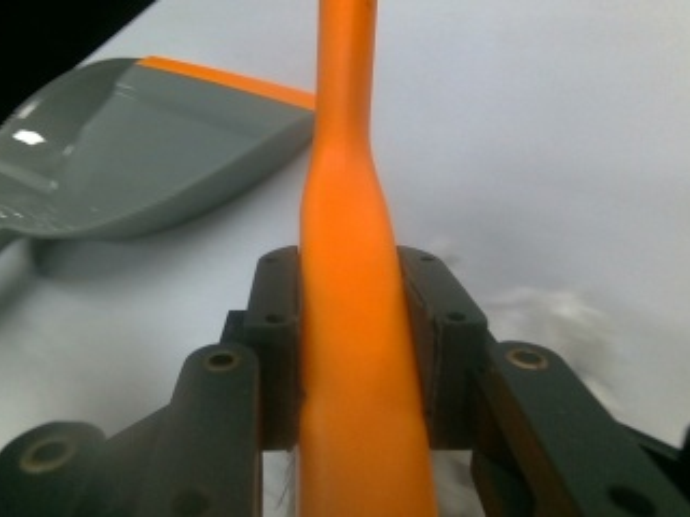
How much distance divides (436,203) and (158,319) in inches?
4.77

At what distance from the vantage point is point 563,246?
164 mm

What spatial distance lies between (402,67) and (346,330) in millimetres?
198

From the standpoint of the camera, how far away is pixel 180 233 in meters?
0.21

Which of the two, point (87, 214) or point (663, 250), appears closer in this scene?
point (663, 250)

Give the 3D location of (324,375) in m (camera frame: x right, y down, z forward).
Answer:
(-0.004, 0.019, 0.078)

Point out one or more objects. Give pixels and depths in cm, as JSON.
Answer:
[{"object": "white table", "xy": [581, 141], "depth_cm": 18.9}, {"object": "grey dustpan", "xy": [139, 145], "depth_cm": 25.9}, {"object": "orange brush handle", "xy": [348, 270], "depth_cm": 8.8}]

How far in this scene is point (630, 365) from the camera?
0.14 meters

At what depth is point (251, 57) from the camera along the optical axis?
0.947ft

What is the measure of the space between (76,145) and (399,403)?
27.9 cm

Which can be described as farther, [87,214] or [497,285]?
[87,214]

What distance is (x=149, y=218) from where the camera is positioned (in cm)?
19.6

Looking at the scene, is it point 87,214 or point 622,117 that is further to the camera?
point 87,214

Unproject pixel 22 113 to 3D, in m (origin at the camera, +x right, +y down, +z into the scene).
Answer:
(-0.193, -0.087, 0.262)

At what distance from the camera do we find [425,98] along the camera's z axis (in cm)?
22.6

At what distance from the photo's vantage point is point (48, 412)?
17.2 cm

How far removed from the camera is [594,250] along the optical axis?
0.16 meters

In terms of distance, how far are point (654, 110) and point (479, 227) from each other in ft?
0.27
